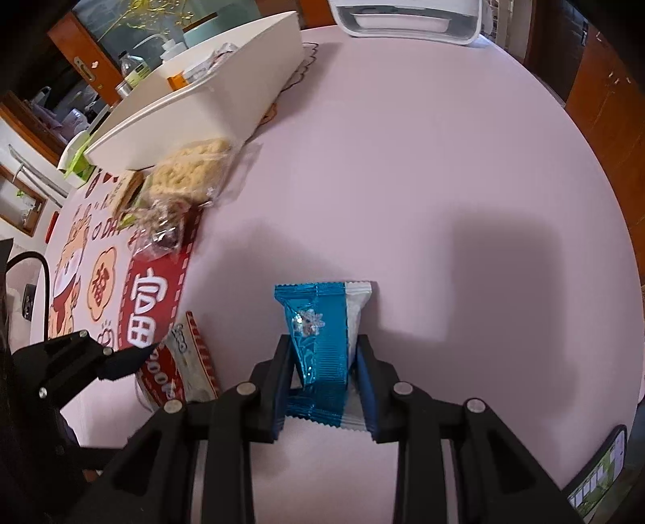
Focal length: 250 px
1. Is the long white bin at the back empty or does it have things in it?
It has things in it.
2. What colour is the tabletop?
The tabletop is a pale pinkish lilac.
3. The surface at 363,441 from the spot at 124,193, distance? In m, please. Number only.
0.319
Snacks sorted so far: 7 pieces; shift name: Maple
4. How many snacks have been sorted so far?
7 pieces have been sorted so far.
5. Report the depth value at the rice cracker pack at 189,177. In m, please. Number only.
0.172
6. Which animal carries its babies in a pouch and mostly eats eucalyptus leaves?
The koala carries its young in a pouch and mostly eats eucalyptus leaves.
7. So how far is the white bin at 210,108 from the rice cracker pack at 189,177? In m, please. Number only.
0.062
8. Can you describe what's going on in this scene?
A black gripper is reaching over a round, pale table, with a shiny wrapped snack between its jaws. More wrapped snacks lie to the left near a red and white printed package, and a long white bin holding assorted items sits at the far edge. Wooden cabinet doors are visible in the background.
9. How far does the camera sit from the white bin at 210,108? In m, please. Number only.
0.151
